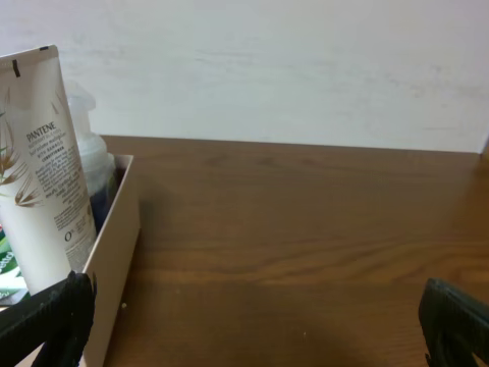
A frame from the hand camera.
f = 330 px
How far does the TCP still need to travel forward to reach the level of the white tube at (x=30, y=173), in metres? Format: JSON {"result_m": 0.09}
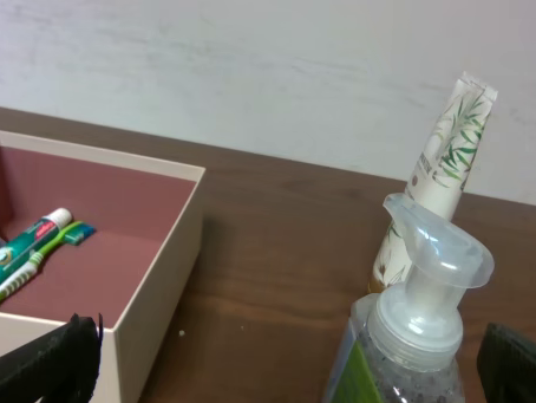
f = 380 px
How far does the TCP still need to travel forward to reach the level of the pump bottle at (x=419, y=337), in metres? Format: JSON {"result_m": 0.05}
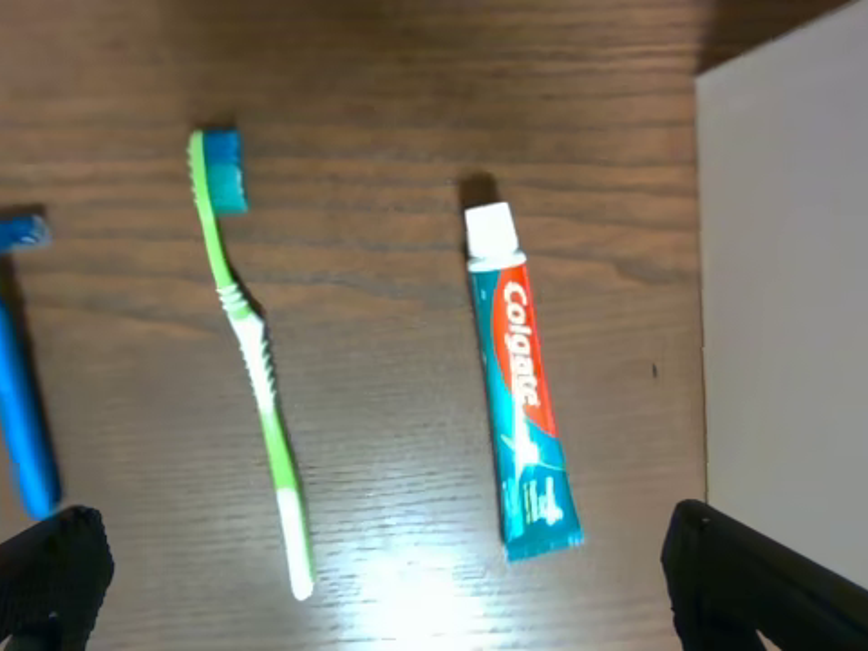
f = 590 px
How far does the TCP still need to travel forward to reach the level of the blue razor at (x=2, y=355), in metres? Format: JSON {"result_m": 0.11}
